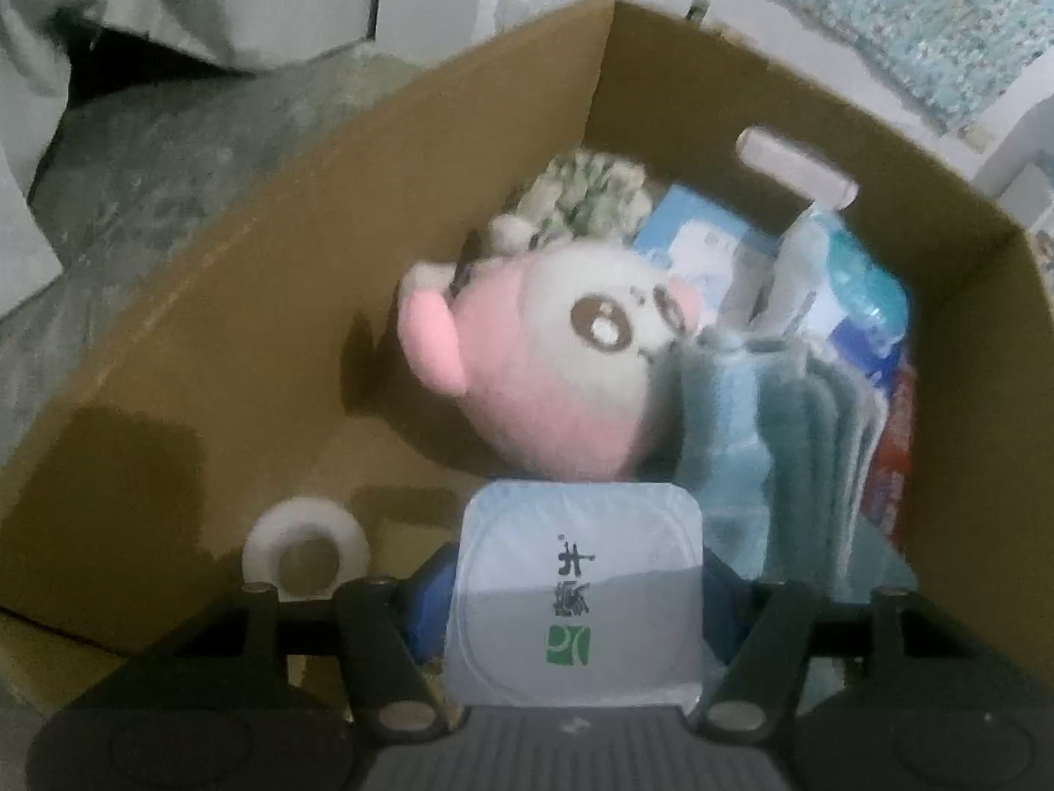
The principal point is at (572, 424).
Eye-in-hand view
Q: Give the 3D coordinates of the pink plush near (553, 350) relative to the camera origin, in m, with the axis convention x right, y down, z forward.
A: (-0.006, -0.022, 0.167)
